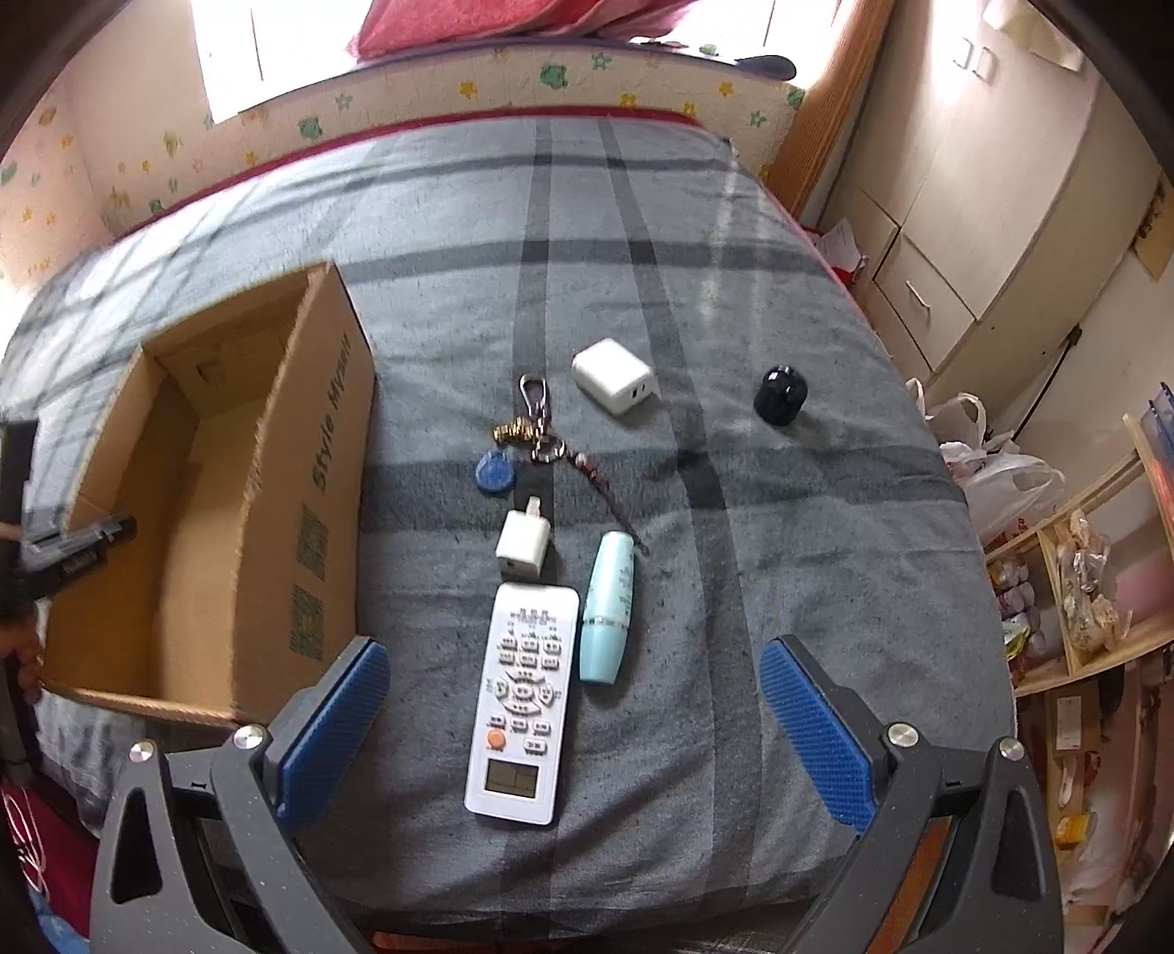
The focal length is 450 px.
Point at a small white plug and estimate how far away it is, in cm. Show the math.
Pixel: (523, 538)
Edge pixels: (515, 574), (533, 496)
Span in the image = √((533 - 515)² + (574 - 496)²) = 80 px
Real span ≈ 5.0 cm
Depth = focal length · real span / span in the image = 450 · 5.0 / 80 = 28.1 cm
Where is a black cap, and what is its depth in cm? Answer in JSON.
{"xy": [780, 395], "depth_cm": 31.2}
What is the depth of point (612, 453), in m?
0.312
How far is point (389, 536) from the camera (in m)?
0.277
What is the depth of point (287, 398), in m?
0.195
